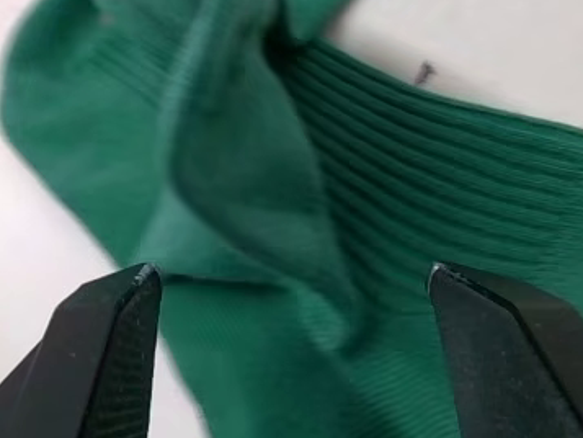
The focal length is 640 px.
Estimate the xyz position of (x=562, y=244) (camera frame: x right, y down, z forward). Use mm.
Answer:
(46, 4, 112)

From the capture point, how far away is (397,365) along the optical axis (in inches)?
4.35

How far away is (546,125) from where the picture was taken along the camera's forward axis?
119mm

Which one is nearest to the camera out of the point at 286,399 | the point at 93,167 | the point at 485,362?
the point at 485,362

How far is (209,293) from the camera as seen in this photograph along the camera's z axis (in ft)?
0.416

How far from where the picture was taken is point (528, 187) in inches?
4.60

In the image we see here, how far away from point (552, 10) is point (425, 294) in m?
0.064

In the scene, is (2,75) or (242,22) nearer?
(242,22)

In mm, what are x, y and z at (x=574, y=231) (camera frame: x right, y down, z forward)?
(48, 2, 112)

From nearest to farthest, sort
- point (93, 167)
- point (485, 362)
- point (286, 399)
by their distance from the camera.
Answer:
point (485, 362)
point (286, 399)
point (93, 167)

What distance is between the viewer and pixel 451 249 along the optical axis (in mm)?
122

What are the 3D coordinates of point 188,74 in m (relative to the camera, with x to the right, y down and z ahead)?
(-0.018, -0.025, 0.111)

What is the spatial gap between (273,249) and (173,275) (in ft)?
0.092

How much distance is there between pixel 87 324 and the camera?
0.071 meters

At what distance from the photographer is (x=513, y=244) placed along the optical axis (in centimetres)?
11.6

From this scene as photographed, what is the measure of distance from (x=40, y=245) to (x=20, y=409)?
0.374ft

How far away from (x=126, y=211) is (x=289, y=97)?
4.7cm

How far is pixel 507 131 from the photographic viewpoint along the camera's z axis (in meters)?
0.122

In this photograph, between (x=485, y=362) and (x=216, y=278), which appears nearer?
(x=485, y=362)

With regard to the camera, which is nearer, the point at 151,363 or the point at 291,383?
the point at 151,363

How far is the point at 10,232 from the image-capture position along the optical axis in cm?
17.4

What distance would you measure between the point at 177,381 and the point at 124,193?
5.0 centimetres

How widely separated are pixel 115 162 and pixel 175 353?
0.057 m
